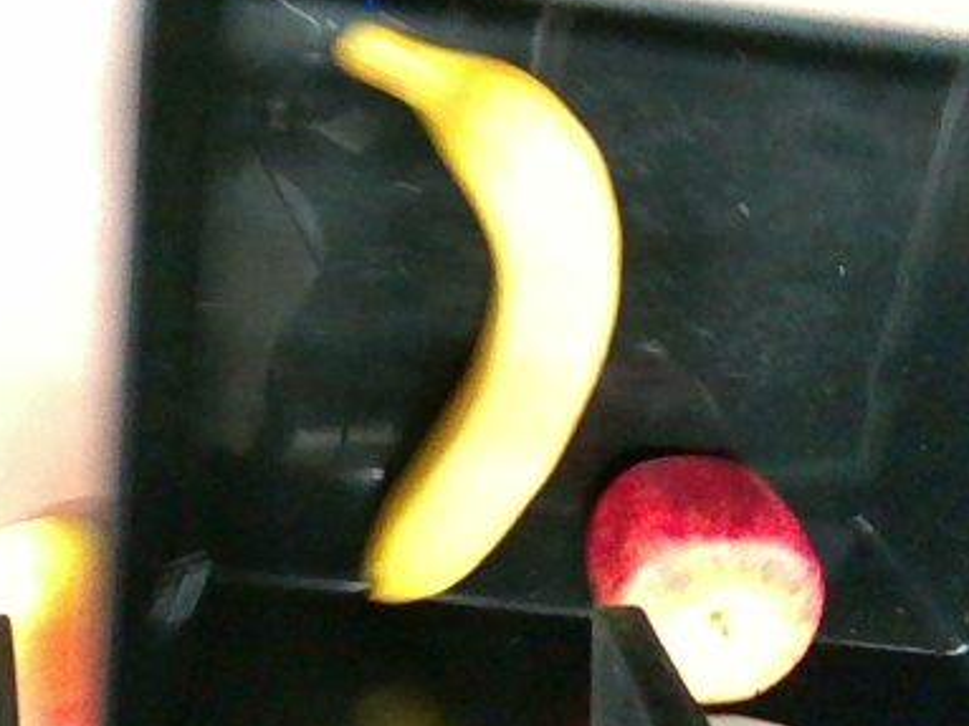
Q1. Needed: the hand-frame displacement taking the fingertips to the box at (901, 239).
A1. Right 18.3 cm, up 5.6 cm and forward 15.9 cm

Q2. If the gripper moves 6 cm in the direction it points, is it still short of the banana at (524, 163), or not? Return a boolean.
A2. True

Q3. How far ahead along the tool axis is the apple at (699, 542) from the TCP?
A3. 12.6 cm

Q4. Would lining up on the banana at (524, 163) mean heading right? Return a boolean.
A4. True

Q5. Find the left/right offset of the apple at (699, 542) relative to the tips of the gripper.
A5. Right 10.8 cm

